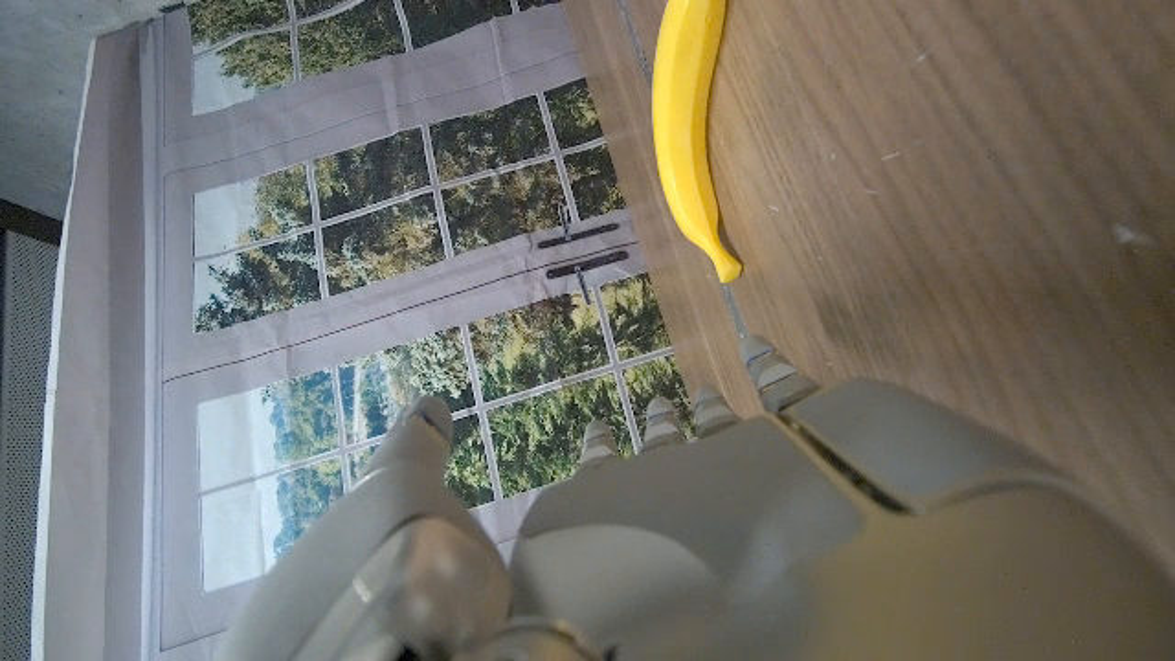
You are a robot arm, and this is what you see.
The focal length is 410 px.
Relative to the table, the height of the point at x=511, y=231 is 0.179m.
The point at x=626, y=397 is 0.081m above the table.
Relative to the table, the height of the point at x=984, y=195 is 0.000m.
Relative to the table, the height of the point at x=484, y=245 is 0.224m.
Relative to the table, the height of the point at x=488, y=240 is 0.216m.
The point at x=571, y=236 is 0.094m above the table.
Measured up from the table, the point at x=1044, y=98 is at 0.000m.
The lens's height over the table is 0.120m.
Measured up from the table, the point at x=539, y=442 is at 0.212m.
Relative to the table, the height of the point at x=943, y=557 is 0.086m.
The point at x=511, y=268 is 0.192m above the table.
